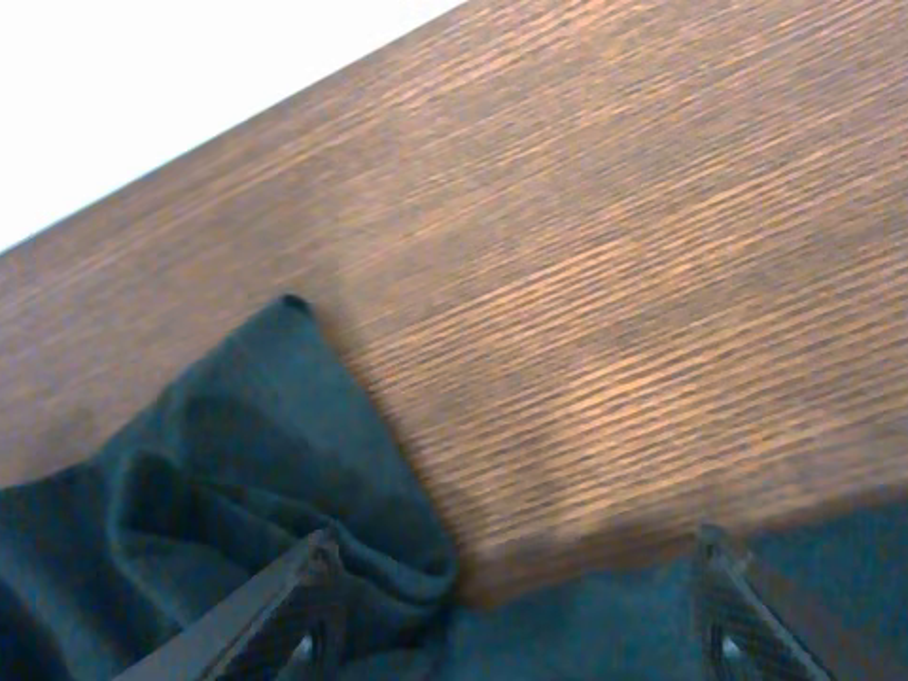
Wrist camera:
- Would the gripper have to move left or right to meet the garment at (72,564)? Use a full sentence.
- From the hand's current position, the garment at (72,564) is to the left.
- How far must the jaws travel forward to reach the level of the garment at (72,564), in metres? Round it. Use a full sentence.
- Counting only the direction the gripper points, the garment at (72,564) is ahead of the jaw tips by 0.05 metres.
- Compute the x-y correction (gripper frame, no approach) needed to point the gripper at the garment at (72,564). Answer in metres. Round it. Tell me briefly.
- It's 0.12 metres left and 0.05 metres down.
